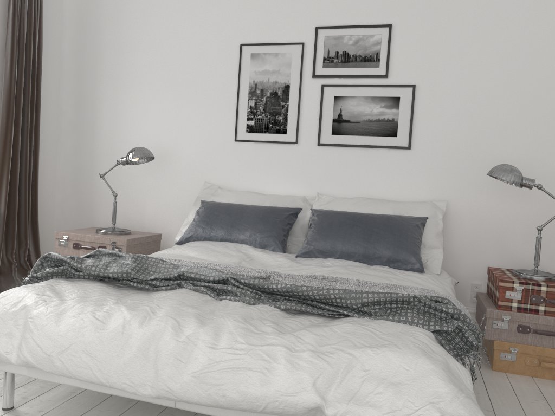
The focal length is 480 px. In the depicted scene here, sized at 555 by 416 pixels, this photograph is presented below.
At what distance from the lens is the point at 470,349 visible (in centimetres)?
173

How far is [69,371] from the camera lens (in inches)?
68.2

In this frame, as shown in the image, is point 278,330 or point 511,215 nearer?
point 278,330

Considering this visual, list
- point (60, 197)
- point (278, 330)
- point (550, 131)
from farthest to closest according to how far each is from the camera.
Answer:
point (60, 197) → point (550, 131) → point (278, 330)

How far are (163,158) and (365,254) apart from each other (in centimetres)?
209

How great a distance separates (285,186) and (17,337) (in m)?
2.44

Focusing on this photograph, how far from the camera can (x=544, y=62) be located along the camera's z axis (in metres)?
3.38

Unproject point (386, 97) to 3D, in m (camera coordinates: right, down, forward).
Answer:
(0.83, -0.85, 3.69)

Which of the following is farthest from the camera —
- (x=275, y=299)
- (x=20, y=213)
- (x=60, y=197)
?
(x=60, y=197)

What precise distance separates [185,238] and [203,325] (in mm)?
1753

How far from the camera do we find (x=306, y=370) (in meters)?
1.51

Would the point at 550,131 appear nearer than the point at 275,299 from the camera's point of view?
No

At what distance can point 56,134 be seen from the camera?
4.53m

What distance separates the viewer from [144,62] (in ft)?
14.0

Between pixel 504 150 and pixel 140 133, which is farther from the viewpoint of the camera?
pixel 140 133

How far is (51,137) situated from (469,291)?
3.86 m

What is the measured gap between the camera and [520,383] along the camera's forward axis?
2.71 m

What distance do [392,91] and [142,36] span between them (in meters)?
2.25

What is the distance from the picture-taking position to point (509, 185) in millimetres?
3468

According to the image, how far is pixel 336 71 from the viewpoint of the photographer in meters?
3.79

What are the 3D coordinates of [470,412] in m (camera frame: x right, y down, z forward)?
(0.56, 0.60, 1.40)

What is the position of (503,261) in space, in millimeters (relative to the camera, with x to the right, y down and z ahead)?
(1646, 388, 3496)

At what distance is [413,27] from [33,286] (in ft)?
10.2
